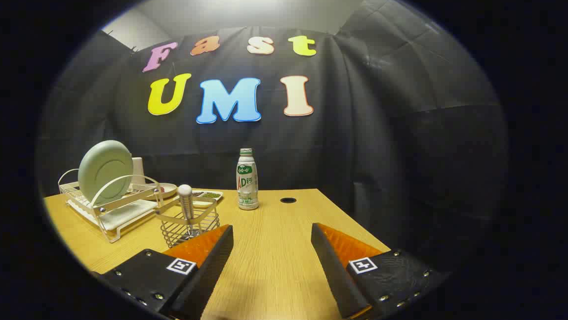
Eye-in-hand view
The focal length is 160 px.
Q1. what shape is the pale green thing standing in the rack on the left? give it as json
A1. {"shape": "round"}

Q2. I need the actual distance from the white-and-green drink bottle at x=247, y=179 to point x=363, y=70, not the on-screen one. Answer in cm. Roughly is fine.
A2. 91

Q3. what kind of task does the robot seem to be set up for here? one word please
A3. tidying

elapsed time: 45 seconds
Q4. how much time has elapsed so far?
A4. 45 seconds have elapsed so far.

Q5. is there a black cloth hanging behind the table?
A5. yes, a black cloth hangs behind the table.

